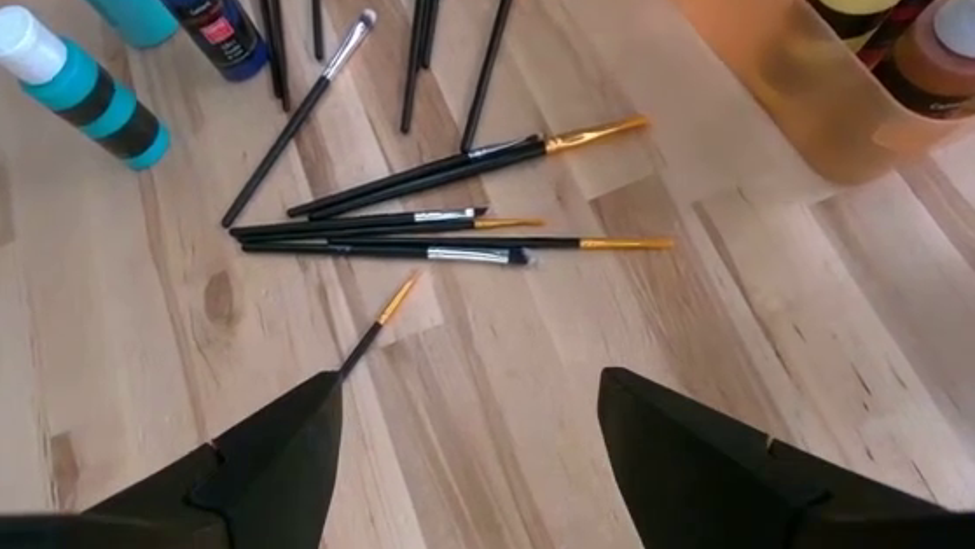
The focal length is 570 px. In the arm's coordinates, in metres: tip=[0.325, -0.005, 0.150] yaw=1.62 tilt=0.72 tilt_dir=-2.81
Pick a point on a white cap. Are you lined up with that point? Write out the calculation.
White cap: at (21, 44)
Going straight down, the gripper lands at: (532, 442)
Offset right in the picture ≈ -0.207 m
Offset up in the picture ≈ 0.164 m
Picture right, in the arm's axes = (cos(yaw), sin(yaw)) = (cos(1.62), sin(1.62)) = (-0.049, 0.999)
Picture up, in the arm's axes = (-sin(yaw), cos(yaw)) = (-0.999, -0.049)
Move = offset right · picture right + offset up · picture up = -0.207 · (-0.049, 0.999) + 0.164 · (-0.999, -0.049) = (-0.154, -0.215) m
Target = tip + move = (0.325, -0.005) + (-0.154, -0.215) = (0.171, -0.220) m
Length of the move = √((-0.154)² + (-0.215)²) = 0.264 m
Lined up (within 0.02 m)? 0.264 ≥ 0.02, so no
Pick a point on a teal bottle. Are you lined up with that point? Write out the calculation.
Teal bottle: at (138, 4)
Going straight down, the gripper lands at: (532, 442)
Offset right in the picture ≈ -0.216 m
Offset up in the picture ≈ 0.251 m
Picture right, in the arm's axes = (cos(yaw), sin(yaw)) = (cos(1.62), sin(1.62)) = (-0.049, 0.999)
Picture up, in the arm's axes = (-sin(yaw), cos(yaw)) = (-0.999, -0.049)
Move = offset right · picture right + offset up · picture up = -0.216 · (-0.049, 0.999) + 0.251 · (-0.999, -0.049) = (-0.240, -0.228) m
Target = tip + move = (0.325, -0.005) + (-0.240, -0.228) = (0.085, -0.233) m
Length of the move = √((-0.240)² + (-0.228)²) = 0.331 m
Lined up (within 0.02 m)? 0.331 ≥ 0.02, so no
